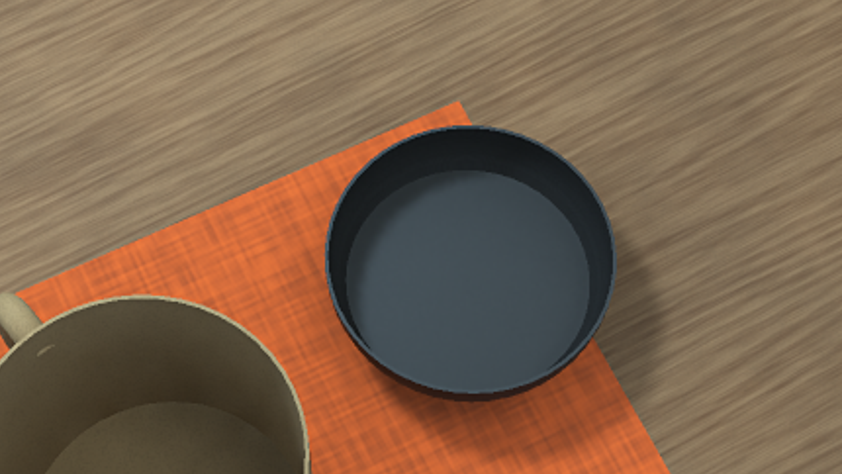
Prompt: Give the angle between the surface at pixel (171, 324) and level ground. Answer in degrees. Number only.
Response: 90

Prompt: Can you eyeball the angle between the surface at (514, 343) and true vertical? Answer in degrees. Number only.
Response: 90

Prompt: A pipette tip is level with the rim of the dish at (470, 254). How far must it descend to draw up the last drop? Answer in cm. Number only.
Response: 2.1

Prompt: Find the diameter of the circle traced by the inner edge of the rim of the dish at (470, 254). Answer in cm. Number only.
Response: 9.2

